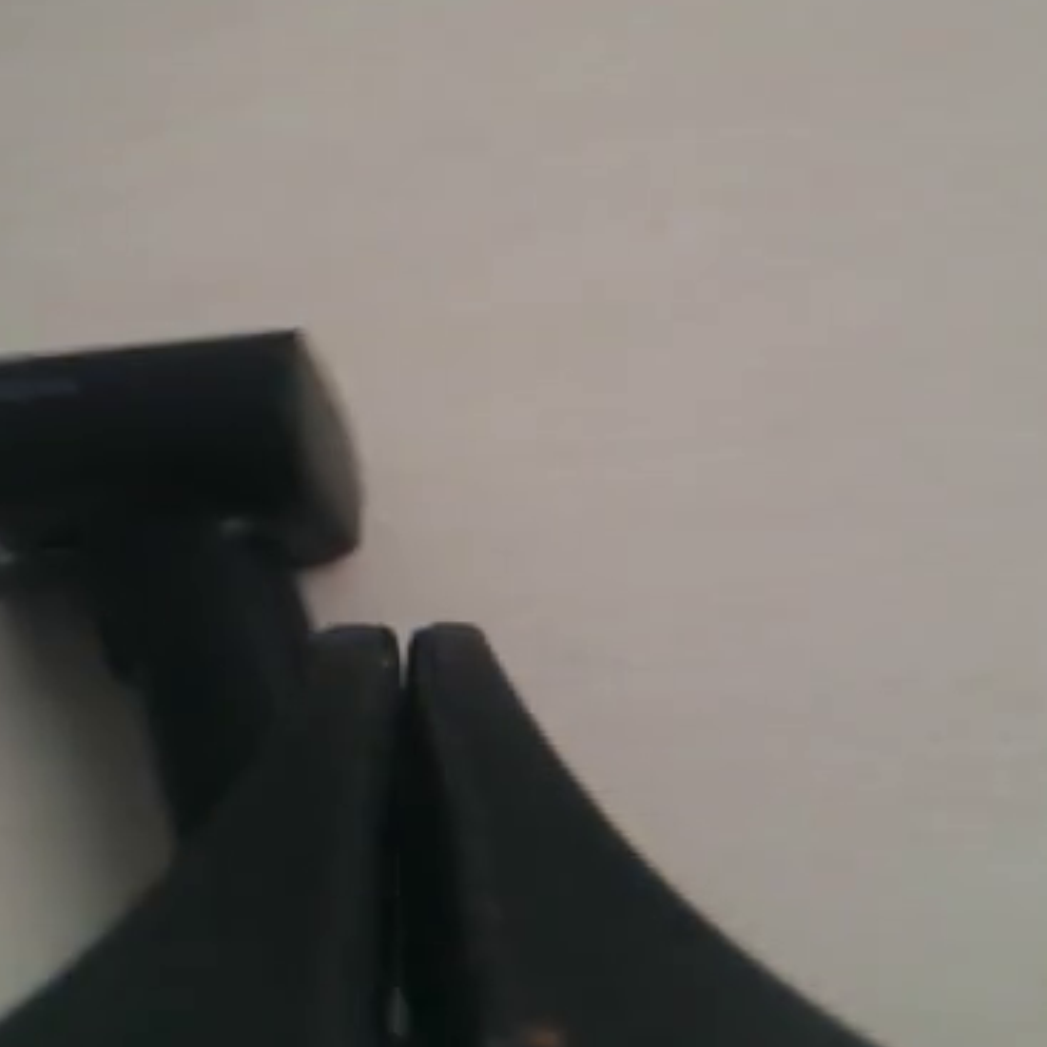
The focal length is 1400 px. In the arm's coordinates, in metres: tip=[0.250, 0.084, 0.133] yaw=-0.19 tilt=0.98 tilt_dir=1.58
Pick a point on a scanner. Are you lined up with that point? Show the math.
Scanner: at (101, 452)
Where the gripper would land if lowered straight down: (633, 1025)
Error right in the image ~ -0.091 m
Error up in the image ~ 0.100 m
Image right, in the arm's axes = (cos(yaw), sin(yaw)) = (cos(-0.19), sin(-0.19)) = (0.982, -0.189)
Image up, in the arm's axes = (-sin(yaw), cos(yaw)) = (0.189, 0.982)
Move = error right * image right + error up * image up = -0.091 * (0.982, -0.189) + 0.100 * (0.189, 0.982) = (-0.070, 0.115) m
Target = tip + move = (0.250, 0.084) + (-0.070, 0.115) = (0.180, 0.199) m
Distance to move = sqrt((-0.070)**2 + 0.115**2) = 0.135 m
Lined up (within 0.02 m)? 0.135 >= 0.02, so no
